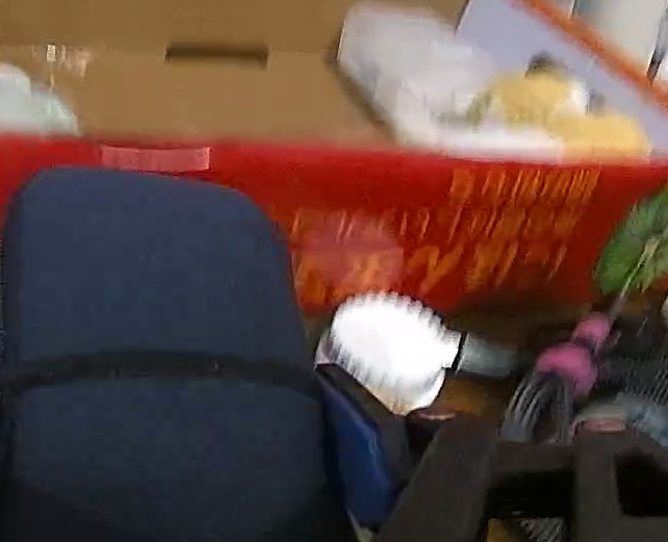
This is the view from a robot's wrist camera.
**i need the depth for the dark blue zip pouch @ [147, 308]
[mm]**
122mm

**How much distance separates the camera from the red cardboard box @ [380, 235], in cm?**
24.2cm

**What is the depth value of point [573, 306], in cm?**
30.2cm

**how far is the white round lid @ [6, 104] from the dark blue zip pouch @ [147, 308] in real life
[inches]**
9.4in

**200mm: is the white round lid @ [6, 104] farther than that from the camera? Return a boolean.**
true

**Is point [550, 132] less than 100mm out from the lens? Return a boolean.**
false

